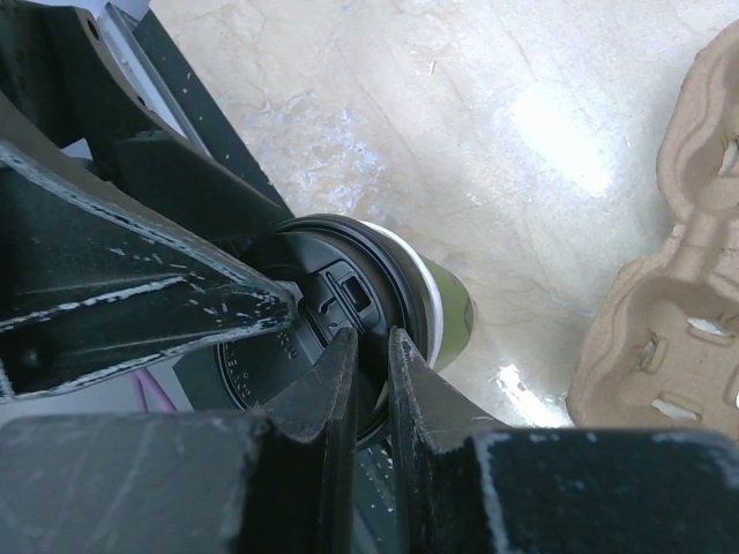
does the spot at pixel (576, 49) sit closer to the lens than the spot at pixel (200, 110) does Yes
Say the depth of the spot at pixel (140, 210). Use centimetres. 12.3
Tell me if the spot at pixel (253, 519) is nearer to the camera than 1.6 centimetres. No
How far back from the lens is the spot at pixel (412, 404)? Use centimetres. 8.5
